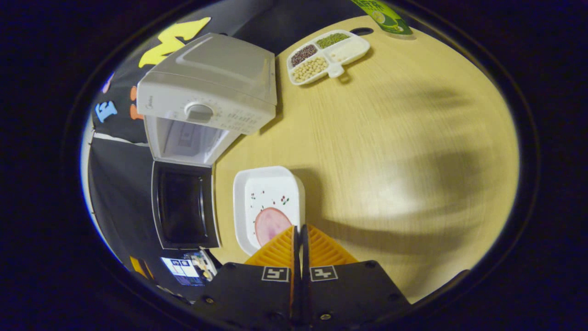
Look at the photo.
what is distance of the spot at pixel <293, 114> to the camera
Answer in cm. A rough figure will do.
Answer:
It's 23 cm away.
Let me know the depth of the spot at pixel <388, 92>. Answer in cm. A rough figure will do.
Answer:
Roughly 12 cm.
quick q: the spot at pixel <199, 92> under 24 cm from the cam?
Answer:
yes
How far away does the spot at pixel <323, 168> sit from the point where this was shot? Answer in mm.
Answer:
183 mm, roughly.
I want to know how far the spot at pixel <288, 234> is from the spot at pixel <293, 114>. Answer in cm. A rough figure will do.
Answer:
Around 20 cm.
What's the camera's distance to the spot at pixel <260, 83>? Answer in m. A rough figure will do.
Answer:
0.21 m, roughly.
